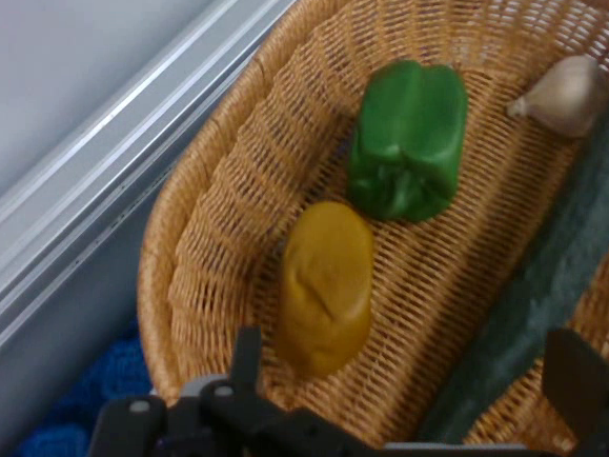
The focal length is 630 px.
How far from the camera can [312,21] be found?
389 millimetres

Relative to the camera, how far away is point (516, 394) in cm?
34.4

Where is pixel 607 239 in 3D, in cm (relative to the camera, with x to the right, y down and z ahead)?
(15.2, 0.6, 32.5)

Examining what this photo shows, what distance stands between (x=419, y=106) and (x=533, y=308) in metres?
0.122

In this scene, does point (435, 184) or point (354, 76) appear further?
point (354, 76)

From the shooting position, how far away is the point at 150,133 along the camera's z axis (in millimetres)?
464

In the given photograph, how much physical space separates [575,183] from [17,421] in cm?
49.8

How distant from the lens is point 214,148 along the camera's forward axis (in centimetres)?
34.4

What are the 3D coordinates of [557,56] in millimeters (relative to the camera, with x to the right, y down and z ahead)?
(168, -114, 428)

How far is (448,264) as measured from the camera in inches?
14.82

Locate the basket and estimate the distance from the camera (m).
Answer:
[220, 232], 0.368 m

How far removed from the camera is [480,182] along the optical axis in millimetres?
400

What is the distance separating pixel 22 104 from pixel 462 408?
338 millimetres

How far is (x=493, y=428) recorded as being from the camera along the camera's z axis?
33.7 centimetres

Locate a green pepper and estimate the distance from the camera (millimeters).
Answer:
(410, 137), 342 millimeters

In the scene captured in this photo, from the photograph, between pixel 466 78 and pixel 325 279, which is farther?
pixel 466 78

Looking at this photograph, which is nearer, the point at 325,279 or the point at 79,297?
the point at 325,279

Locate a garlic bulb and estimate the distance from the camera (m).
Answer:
[563,95], 0.386 m

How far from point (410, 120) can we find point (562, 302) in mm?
121

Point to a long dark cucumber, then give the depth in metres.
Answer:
(547,282), 0.315 metres

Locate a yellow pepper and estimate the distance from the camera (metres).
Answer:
[323, 285], 0.315 metres

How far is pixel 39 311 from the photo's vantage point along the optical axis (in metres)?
0.469
